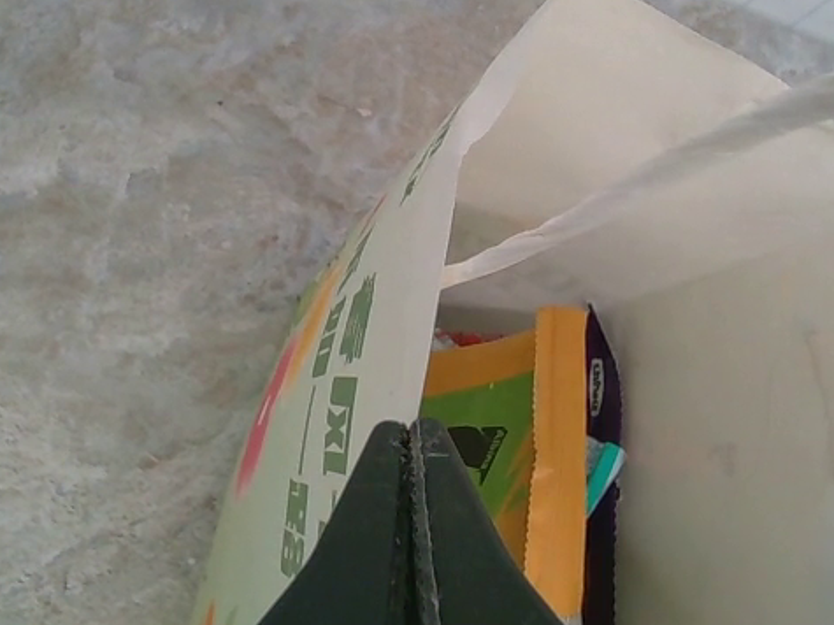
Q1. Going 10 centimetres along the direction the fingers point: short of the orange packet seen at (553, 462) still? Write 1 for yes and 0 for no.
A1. 0

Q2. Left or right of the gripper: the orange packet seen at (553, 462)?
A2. Right

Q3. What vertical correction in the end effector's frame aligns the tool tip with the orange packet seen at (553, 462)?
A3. 5.6 centimetres down

